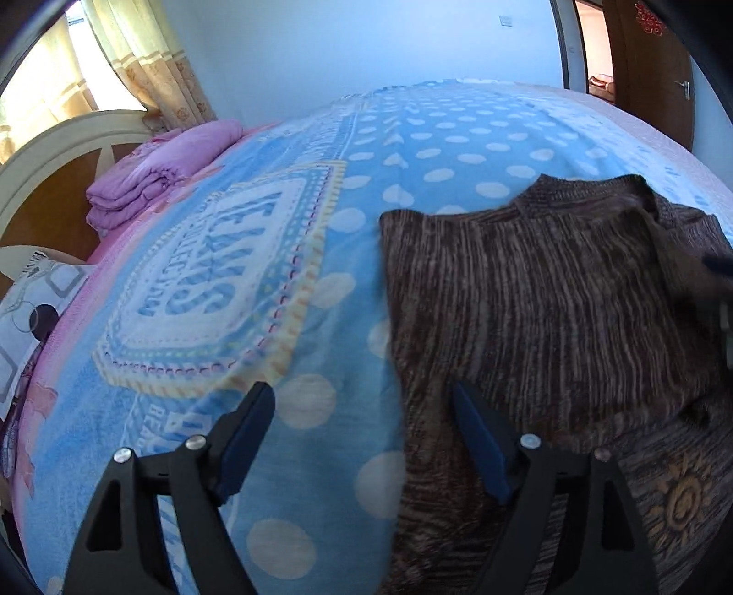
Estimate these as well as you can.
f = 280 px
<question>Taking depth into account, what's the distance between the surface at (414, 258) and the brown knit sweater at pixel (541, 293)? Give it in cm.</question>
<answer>7.6 centimetres</answer>
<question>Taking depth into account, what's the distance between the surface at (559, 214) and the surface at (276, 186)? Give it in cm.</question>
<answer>30.1 centimetres</answer>
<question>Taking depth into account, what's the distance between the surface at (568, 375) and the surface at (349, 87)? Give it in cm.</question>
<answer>208.6 centimetres</answer>
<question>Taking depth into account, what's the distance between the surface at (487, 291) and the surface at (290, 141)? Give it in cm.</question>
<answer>51.7 centimetres</answer>
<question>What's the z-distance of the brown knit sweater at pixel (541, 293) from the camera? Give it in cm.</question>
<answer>12.3 centimetres</answer>
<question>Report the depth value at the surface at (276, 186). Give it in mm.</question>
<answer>308 millimetres</answer>
